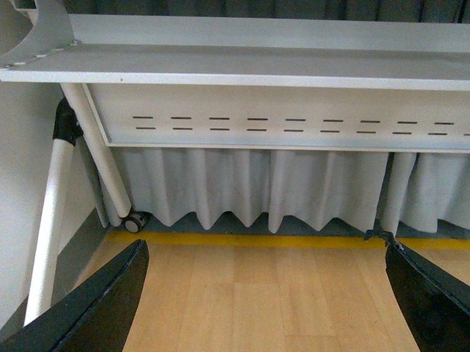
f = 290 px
Prompt: Set the gripper width for the caster: how wide is it (cm)?
Response: 7.2 centimetres

Prompt: What's the distance to the caster from the camera position (cm)?
Response: 88.8 centimetres

